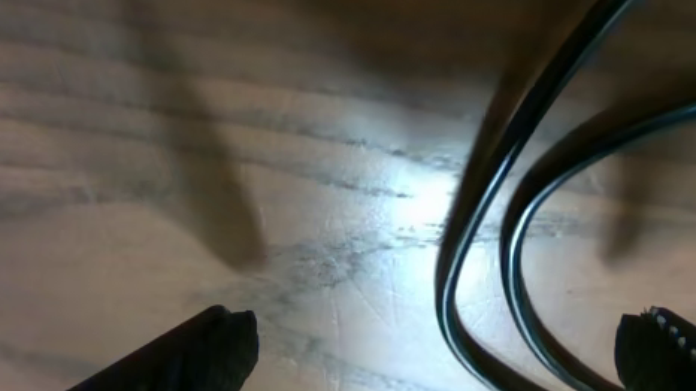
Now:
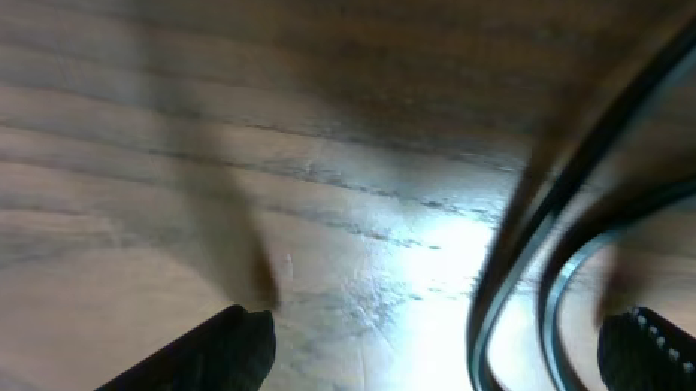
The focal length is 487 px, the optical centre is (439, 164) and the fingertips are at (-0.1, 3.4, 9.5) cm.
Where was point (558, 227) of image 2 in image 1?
[515, 174]
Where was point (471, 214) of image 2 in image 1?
[434, 161]
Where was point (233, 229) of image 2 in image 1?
[210, 183]
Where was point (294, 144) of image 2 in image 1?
[266, 95]
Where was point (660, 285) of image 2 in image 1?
[615, 231]
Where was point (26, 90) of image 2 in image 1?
out of view
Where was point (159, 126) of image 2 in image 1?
[132, 79]
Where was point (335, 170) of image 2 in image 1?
[305, 121]
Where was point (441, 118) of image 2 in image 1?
[403, 66]
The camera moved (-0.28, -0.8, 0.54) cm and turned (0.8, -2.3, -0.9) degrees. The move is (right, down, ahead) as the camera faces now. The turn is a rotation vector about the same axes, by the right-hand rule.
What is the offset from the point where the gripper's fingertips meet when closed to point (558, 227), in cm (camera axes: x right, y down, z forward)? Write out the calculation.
Same point in image 1: (515, 174)
Lens distortion: small
With the camera's turn undone = (515, 174) rotated by (-0.8, 2.3, 0.9) degrees = (535, 182)
Parallax in y = 182 − 227 = -45 px
Pixels from centre = 182 − 164 = 18 px
Depth = (focal length × move down − pixels from centre × move ahead) ÷ parallax = (487 × (-0.8) − 18 × 0.54) ÷ (-45) = (-389.6 − 9.72) ÷ (-45) = -399.32 ÷ (-45) = 8.9 cm
Right of the camera = (x − centre x) × depth ÷ focal length = (558 − 439) × 8.9 ÷ 487 = 2.2 cm
Down from the camera = (y − centre y) × depth ÷ focal length = (227 − 164) × 8.9 ÷ 487 = 1.2 cm
From the fingertips = (right, down, depth) − fingertips = (2.2, 1.2, 8.9) − (-0.1, 3.4, 9.5) = (2.3, -2.2, -0.6) cm
Would closing now pinch that exact spot? no
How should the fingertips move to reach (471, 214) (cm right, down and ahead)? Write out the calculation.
Same point in image 1: (434, 161)
Lens distortion: small
With the camera's turn undone = (434, 161) rotated by (-0.8, 2.3, 0.9) degrees = (454, 168)
Parallax in y = 168 − 214 = -46 px
Pixels from centre = 168 − 164 = 4 px
Depth = (focal length × move down − pixels from centre × move ahead) ÷ parallax = (487 × (-0.8) − 4 × 0.54) ÷ (-46) = (-389.6 − 2.16) ÷ (-46) = -391.76 ÷ (-46) = 8.5 cm
Right of the camera = (x − centre x) × depth ÷ focal length = (471 − 439) × 8.5 ÷ 487 = 0.6 cm
Down from the camera = (y − centre y) × depth ÷ focal length = (214 − 164) × 8.5 ÷ 487 = 0.9 cm
From the fingertips = (right, down, depth) − fingertips = (0.6, 0.9, 8.5) − (-0.1, 3.4, 9.5) = (0.7, -2.5, -1.0) cm
Would closing now pinch that exact spot? no
